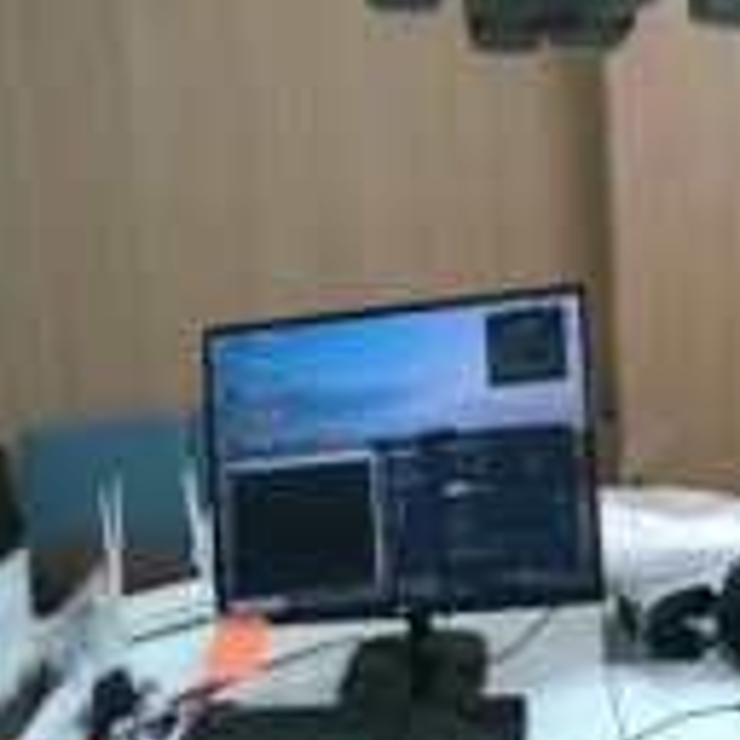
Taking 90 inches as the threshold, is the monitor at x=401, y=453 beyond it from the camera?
no
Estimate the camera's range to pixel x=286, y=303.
2.857 meters
